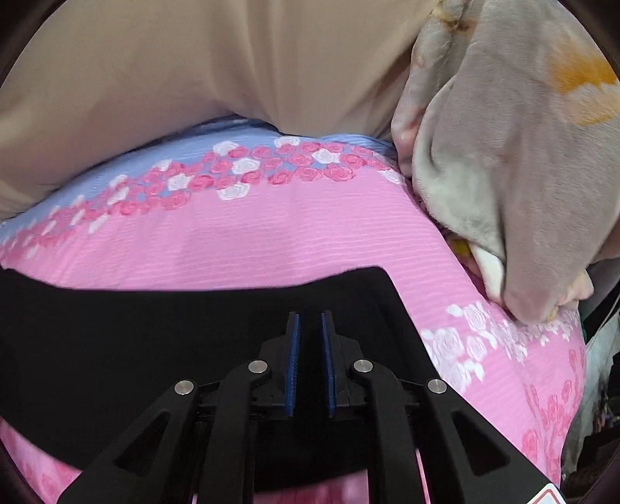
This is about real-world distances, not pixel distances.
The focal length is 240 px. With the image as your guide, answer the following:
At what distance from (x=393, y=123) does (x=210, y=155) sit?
24.9 cm

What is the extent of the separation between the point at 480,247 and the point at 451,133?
0.126 metres

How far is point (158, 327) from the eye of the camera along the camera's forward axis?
0.129m

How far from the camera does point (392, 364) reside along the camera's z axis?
0.121 m

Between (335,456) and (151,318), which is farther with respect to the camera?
(151,318)

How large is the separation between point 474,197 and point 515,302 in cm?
12.3

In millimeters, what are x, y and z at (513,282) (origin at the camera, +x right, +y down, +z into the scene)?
(214, 23, 187)

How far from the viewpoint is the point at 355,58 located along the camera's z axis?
0.227 metres

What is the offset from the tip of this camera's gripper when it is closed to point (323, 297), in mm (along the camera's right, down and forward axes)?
(7, -13, 27)

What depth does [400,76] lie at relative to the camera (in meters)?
0.247

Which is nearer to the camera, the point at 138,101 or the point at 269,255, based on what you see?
the point at 269,255

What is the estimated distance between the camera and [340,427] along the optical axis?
102 millimetres

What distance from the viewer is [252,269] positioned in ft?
0.582

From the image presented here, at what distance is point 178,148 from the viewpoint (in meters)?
0.310

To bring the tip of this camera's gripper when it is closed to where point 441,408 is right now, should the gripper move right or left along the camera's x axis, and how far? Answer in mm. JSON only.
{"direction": "right", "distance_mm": 39}

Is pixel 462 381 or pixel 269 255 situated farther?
pixel 269 255

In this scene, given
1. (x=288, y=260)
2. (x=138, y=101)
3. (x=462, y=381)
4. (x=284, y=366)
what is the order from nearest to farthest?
(x=284, y=366)
(x=462, y=381)
(x=288, y=260)
(x=138, y=101)

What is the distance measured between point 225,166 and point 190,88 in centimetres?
14.0

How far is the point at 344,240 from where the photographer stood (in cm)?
20.0

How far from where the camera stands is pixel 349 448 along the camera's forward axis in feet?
0.308

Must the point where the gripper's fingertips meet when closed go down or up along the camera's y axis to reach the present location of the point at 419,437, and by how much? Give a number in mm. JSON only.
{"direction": "down", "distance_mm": 22}

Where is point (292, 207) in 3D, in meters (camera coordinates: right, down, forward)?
(-0.018, -0.051, 0.227)

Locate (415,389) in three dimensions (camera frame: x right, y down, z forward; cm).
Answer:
(3.7, 4.5, 7.0)

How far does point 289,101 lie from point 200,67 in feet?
0.458

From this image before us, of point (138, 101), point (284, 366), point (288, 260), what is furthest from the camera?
point (138, 101)

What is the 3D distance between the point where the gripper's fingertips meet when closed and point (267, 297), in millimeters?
39

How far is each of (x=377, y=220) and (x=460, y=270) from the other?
9.2 centimetres
